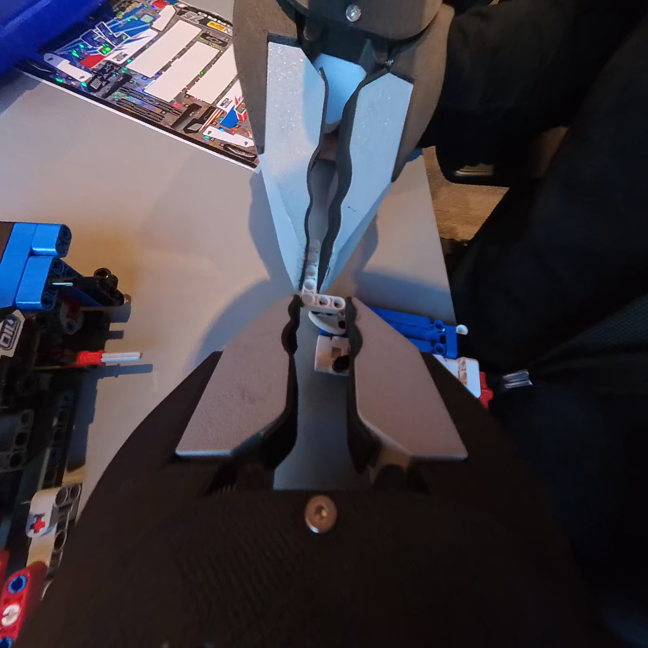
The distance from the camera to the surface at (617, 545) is 112 mm.
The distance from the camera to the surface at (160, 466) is 61 mm.
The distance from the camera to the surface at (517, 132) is 243 mm.
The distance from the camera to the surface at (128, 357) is 128 mm.
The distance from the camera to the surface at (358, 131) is 121 mm.
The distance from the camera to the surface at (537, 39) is 197 mm.
